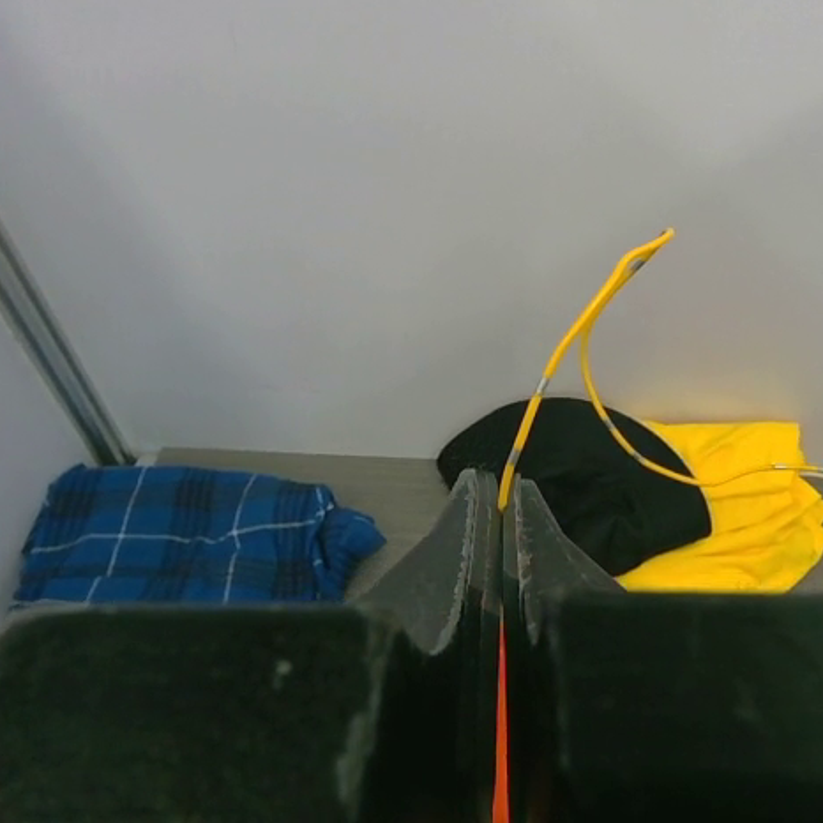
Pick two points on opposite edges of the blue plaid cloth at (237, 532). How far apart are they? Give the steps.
Actual size ≈ 36.2 cm
Opposite edges: (29, 536), (377, 530)
Apparent size = sqrt((377 - 29)^2 + (536 - 530)^2) = 348 px
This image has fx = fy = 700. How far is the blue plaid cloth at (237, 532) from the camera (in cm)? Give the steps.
Distance from the camera = focal length * actual size / apparent size = 700 * 36.2 / 348 = 72.8 cm
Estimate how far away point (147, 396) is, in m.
0.78
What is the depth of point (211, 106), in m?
0.54
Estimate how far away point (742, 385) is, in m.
0.74
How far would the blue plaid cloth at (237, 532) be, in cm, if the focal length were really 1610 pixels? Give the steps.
Distance from the camera = focal length * actual size / apparent size = 1610 * 36.2 / 348 = 167.5 cm
